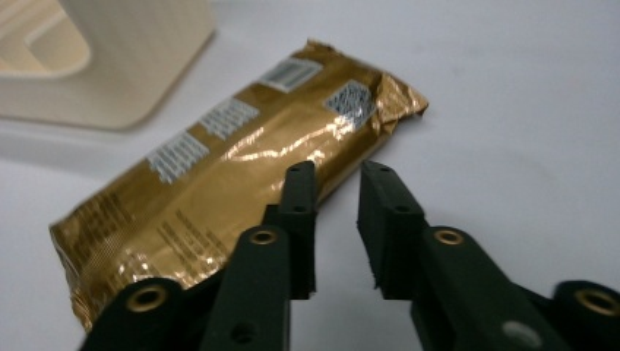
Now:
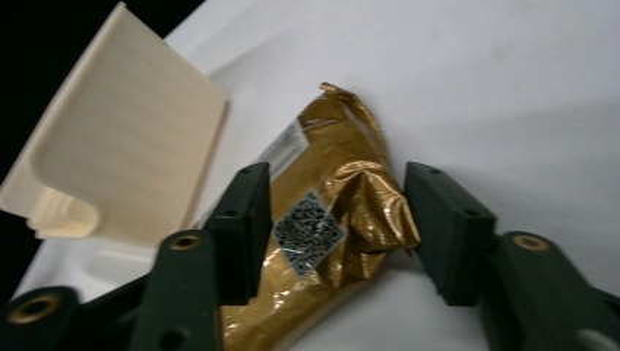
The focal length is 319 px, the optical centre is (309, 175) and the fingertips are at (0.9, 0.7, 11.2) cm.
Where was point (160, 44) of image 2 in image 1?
out of view
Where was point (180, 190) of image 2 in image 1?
[160, 81]
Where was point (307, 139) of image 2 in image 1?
[320, 64]
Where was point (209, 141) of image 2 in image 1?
[194, 53]
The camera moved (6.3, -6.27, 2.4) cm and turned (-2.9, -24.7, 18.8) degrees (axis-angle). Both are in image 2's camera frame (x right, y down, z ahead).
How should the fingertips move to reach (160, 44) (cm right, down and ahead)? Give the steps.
Match in image 1: out of view, so can't triangulate
Depth by eye ≈ 20.0 cm
Right of the camera = (x - centre x) · depth / focal length = (160 - 309) · 20.0 / 319 = -9.3 cm
Down from the camera = (y - centre y) · depth / focal length = (44 - 175) · 20.0 / 319 = -8.2 cm
Offset = (right, down, depth) - fingertips = (-9.3, -8.2, 20.0) - (0.9, 0.7, 11.2) = (-10.2, -8.9, 8.8) cm
Is that point where the fingertips would close? no
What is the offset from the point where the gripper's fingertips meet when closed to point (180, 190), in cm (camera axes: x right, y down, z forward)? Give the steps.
Match in image 1: (160, 81)
Lens distortion: small
With the camera's turn undone = (160, 81) rotated by (2.9, 24.7, -18.8) degrees = (282, 102)
Shift in x = 282 - 180 = 102 px
Pixels from centre = 282 - 309 = -27 px
Depth = (focal length · move right - pixels from centre · move ahead) / shift = (319 · 6.3 - (-27) · 2.4) / 102 = (2009.7 - (-64.8)) / 102 = 2074.5 / 102 = 20.3 cm
Right of the camera = (x - centre x) · depth / focal length = (180 - 309) · 20.3 / 319 = -8.2 cm
Down from the camera = (y - centre y) · depth / focal length = (190 - 175) · 20.3 / 319 = 1.0 cm
Offset = (right, down, depth) - fingertips = (-8.2, 1.0, 20.3) - (0.9, 0.7, 11.2) = (-9.1, 0.3, 9.1) cm
Is that point where the fingertips would close? no
